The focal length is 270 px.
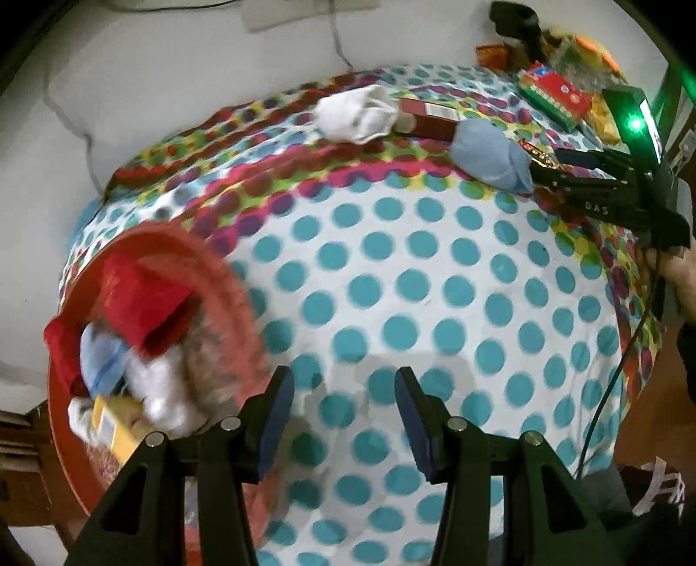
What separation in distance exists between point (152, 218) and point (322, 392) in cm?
25.6

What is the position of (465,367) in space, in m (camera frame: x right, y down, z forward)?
(0.081, 0.045, 0.161)

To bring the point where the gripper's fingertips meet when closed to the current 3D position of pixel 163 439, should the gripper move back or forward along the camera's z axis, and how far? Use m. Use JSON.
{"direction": "back", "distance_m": 0.068}

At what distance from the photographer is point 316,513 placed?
0.14 metres

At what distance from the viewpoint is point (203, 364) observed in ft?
0.60

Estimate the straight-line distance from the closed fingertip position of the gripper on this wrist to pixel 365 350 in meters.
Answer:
0.05

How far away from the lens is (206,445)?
0.205 ft

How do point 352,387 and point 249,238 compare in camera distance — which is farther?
point 249,238

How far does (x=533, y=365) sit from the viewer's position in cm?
15.3

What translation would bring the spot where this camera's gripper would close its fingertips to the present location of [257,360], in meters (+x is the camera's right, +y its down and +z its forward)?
(-0.048, -0.001, 0.011)

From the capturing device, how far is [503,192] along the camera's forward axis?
0.657 ft

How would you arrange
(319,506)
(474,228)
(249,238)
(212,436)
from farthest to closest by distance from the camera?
(249,238) > (474,228) > (319,506) > (212,436)

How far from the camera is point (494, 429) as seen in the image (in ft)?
0.47

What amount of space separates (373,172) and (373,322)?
0.14 metres

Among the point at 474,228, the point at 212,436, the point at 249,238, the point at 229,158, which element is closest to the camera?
the point at 212,436

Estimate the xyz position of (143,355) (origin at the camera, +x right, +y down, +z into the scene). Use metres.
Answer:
(-0.145, 0.040, 0.151)

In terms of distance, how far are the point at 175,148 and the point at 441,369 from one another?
1.321 feet

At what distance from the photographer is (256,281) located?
7.85 inches

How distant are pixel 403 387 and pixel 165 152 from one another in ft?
1.29

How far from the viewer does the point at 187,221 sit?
0.23 metres

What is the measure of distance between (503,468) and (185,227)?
0.29 meters

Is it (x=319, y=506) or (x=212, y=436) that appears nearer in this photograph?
(x=212, y=436)

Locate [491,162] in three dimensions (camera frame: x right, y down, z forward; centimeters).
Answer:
(12.6, -11.7, 18.1)

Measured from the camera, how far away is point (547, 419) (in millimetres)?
139

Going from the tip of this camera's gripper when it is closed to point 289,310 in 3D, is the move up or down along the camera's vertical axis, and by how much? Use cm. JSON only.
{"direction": "up", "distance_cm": 2.7}

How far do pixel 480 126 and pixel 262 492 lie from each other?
1.017 ft

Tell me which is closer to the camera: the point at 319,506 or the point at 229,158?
the point at 319,506
